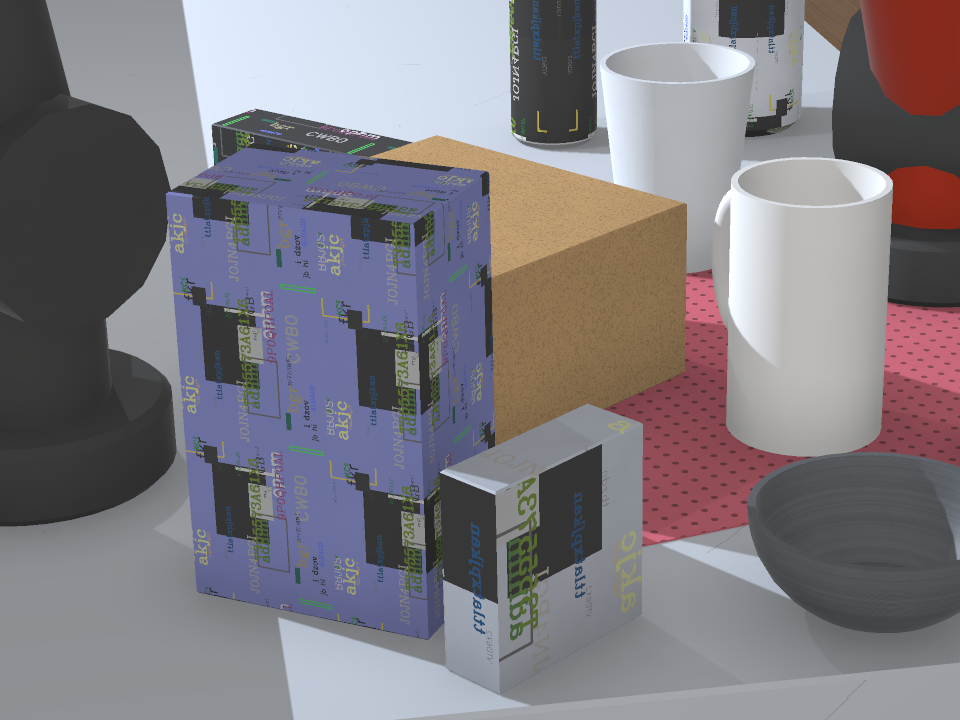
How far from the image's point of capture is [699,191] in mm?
1204

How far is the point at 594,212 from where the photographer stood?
3.479ft

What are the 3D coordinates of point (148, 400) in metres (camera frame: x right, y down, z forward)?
(-0.143, 0.017, 1.002)

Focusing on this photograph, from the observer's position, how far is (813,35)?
166.4cm

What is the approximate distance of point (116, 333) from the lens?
116.8cm

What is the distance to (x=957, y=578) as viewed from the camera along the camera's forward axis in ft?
2.749

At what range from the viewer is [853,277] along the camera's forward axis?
3.235 feet

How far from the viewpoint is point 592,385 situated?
3.458 ft

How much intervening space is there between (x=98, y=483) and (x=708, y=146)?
1.276 ft

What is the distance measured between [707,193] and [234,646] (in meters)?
0.438

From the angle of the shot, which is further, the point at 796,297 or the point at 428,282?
the point at 796,297

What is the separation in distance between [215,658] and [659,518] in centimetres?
20.3

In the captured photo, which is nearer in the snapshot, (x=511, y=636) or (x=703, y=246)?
(x=511, y=636)

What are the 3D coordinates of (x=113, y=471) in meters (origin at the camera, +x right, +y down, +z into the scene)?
(-0.154, 0.047, 0.975)

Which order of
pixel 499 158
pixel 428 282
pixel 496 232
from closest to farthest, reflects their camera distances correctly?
1. pixel 428 282
2. pixel 496 232
3. pixel 499 158

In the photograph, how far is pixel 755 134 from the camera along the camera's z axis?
4.734ft

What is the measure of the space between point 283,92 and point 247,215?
0.734 meters
